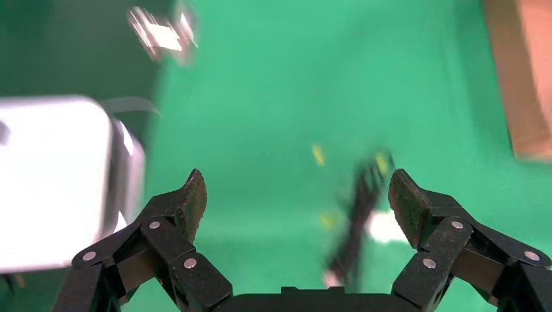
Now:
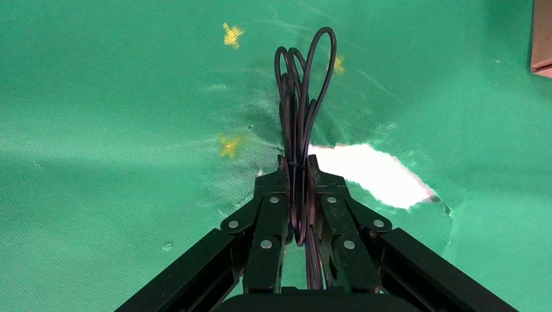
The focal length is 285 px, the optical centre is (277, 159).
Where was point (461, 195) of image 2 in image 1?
hidden
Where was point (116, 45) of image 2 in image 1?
[259, 168]
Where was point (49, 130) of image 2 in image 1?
[226, 220]
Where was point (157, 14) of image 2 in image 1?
[279, 149]
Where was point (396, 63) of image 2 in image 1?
[423, 161]
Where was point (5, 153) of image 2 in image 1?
[205, 235]
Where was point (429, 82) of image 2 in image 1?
[447, 170]
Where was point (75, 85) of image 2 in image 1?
[239, 193]
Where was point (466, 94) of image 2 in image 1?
[475, 175]
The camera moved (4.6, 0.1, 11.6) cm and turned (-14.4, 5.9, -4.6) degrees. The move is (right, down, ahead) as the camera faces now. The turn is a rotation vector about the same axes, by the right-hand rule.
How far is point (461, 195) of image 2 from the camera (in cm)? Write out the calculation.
In image 1: hidden, so can't triangulate
Depth by eye ≈ 19.3 cm
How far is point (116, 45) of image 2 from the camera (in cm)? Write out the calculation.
In image 1: (259, 168)
Lens distortion: small
Corrected for the turn = (259, 168) rotated by (14.4, -5.9, 4.6) degrees = (231, 92)
Parallax in x = 231 − 116 = 115 px
Pixels from centre = 231 − 277 = -46 px
Depth = (focal length × move right − pixels from centre × move ahead) / parallax = (285 × 4.6 − (-46) × 11.6) / 115 = (1311 − (-533.6)) / 115 = 1844.6 / 115 = 16.0 cm
